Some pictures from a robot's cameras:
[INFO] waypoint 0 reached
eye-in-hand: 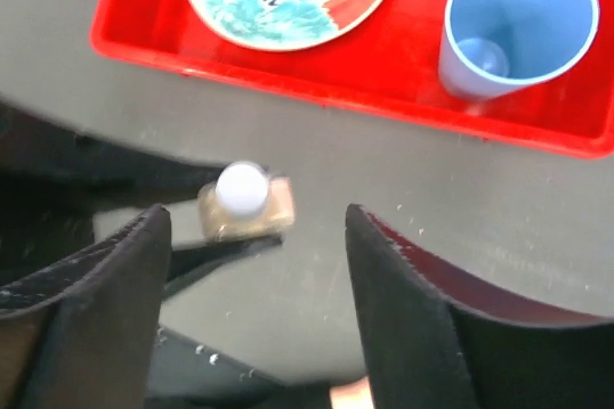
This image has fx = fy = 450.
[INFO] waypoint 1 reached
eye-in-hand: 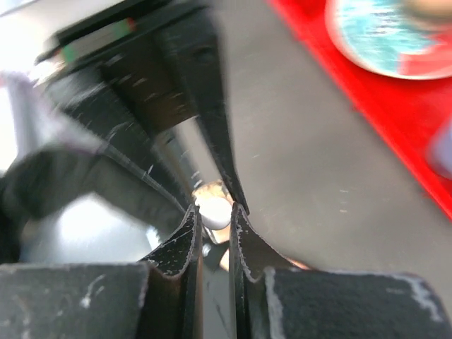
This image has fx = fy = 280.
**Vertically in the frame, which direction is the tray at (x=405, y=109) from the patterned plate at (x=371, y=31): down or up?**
Down.

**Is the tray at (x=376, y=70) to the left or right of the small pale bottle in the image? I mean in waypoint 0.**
Right.

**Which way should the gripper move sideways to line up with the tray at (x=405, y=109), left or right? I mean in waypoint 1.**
Right.

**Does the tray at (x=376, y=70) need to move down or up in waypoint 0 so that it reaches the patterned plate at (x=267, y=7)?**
Up.

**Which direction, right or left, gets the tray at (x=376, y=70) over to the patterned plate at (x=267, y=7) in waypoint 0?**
Left.

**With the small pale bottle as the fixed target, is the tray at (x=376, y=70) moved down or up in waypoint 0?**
Down.

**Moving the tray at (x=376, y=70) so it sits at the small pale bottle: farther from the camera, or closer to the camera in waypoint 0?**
Closer.

